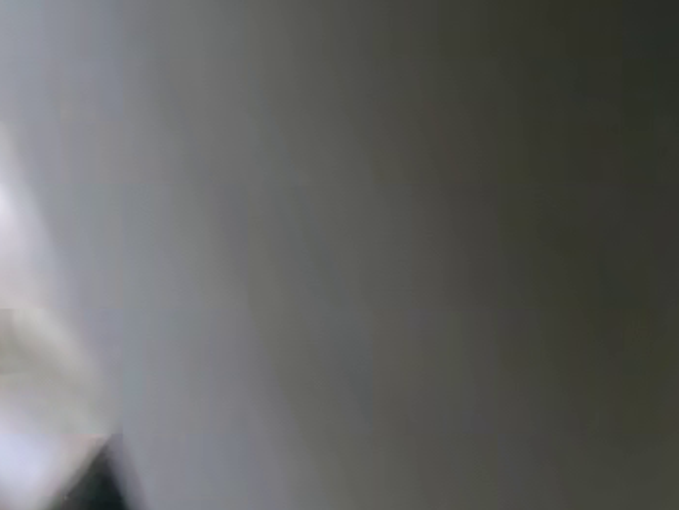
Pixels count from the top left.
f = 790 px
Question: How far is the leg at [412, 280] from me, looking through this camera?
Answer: 0.049 m

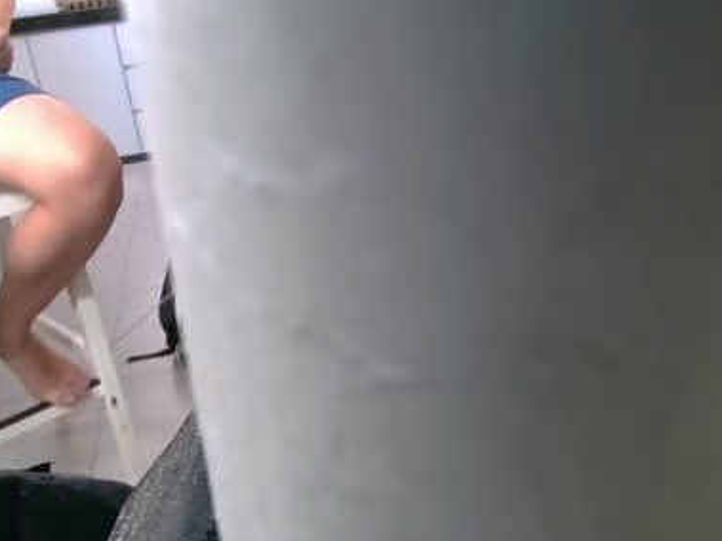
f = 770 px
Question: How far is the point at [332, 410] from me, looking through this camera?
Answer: 0.054 m

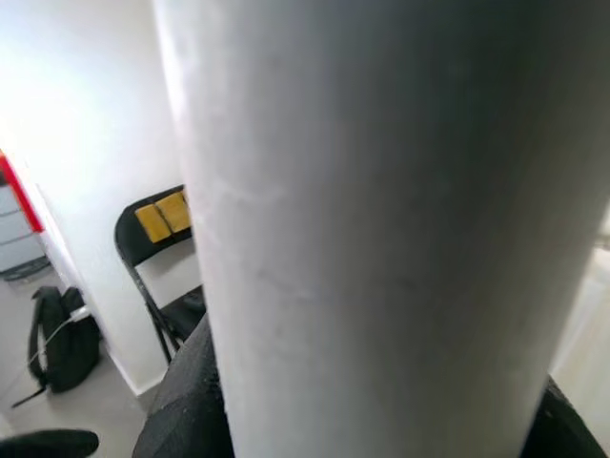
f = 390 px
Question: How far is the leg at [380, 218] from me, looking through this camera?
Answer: 0.045 m

